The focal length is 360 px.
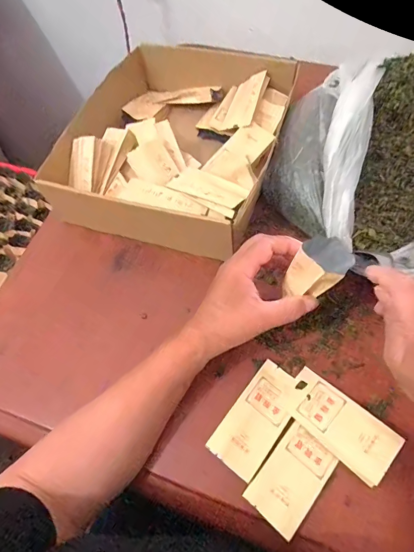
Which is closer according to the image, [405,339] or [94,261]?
[405,339]

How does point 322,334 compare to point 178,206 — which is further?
point 178,206

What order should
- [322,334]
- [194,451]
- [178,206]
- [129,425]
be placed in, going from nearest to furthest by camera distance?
[129,425]
[194,451]
[322,334]
[178,206]

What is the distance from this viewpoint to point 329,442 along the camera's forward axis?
1.123ft

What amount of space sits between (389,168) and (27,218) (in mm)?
564

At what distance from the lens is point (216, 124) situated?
54.8cm

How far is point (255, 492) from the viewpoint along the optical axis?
1.071 ft

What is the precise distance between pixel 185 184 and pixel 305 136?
16.2cm

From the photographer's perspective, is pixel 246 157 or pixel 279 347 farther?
pixel 246 157

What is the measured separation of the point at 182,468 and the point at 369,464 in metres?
0.178

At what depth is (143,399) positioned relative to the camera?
0.330 meters

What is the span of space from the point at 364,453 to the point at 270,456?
86 millimetres

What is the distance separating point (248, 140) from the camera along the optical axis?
0.509 metres

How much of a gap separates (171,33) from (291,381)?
71.5 cm

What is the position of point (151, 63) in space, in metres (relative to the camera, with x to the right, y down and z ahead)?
(-0.090, -0.348, 0.586)

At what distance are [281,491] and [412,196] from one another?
14.28 inches

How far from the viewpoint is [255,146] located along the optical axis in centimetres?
50.6

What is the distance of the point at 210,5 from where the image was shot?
717 millimetres

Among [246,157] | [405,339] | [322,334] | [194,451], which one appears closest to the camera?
[405,339]

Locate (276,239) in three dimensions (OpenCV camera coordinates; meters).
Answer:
(0.066, -0.035, 0.343)

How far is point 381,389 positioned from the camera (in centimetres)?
36.9

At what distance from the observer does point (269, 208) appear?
47.2 centimetres

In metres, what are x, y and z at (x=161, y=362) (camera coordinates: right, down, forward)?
(-0.043, 0.081, 0.335)
